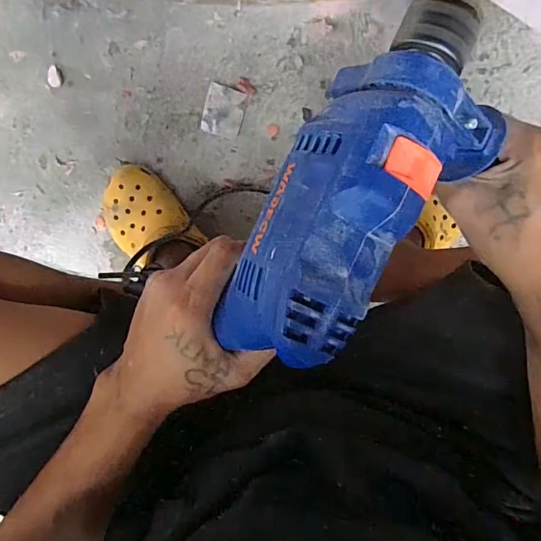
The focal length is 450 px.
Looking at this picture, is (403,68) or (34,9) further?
(34,9)

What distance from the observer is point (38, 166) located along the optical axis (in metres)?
0.658

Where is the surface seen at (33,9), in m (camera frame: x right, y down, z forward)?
(-0.350, -0.386, 0.606)

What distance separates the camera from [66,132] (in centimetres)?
64.6

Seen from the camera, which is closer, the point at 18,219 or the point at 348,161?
the point at 348,161

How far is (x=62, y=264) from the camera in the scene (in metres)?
0.688

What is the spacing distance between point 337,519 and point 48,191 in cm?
58.3

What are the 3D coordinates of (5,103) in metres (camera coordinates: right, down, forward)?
(-0.401, -0.255, 0.636)

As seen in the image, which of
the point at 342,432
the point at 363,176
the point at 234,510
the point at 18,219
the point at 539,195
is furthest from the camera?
the point at 18,219

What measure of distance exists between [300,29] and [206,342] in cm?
51.3

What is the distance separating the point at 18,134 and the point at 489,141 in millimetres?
654

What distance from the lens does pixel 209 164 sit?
2.138ft

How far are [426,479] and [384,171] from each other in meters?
0.259

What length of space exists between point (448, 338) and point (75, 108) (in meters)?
0.584

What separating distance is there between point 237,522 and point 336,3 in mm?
616

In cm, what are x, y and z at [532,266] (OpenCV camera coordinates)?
(15.0, -0.5, 26.7)

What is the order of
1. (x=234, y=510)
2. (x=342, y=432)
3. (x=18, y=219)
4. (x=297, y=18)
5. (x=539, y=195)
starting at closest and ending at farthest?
(x=539, y=195), (x=234, y=510), (x=342, y=432), (x=297, y=18), (x=18, y=219)

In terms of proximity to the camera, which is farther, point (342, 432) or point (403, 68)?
point (342, 432)

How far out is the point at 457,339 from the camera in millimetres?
387

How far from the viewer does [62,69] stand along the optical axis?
0.626m

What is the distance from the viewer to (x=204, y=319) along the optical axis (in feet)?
0.926

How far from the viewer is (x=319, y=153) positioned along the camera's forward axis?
0.773 ft

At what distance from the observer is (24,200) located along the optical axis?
0.664 metres
